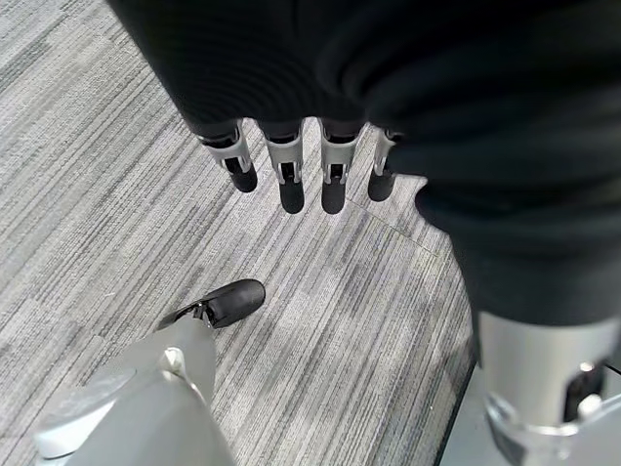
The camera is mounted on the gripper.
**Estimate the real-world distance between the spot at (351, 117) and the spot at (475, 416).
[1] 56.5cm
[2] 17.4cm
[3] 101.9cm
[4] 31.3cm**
1

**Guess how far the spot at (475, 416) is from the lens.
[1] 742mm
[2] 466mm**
2

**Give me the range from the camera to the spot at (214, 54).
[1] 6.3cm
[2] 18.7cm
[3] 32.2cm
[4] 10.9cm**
1

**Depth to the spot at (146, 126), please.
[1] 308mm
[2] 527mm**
2

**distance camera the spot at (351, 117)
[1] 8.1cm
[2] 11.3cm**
1

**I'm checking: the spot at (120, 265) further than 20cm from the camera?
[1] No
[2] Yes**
2

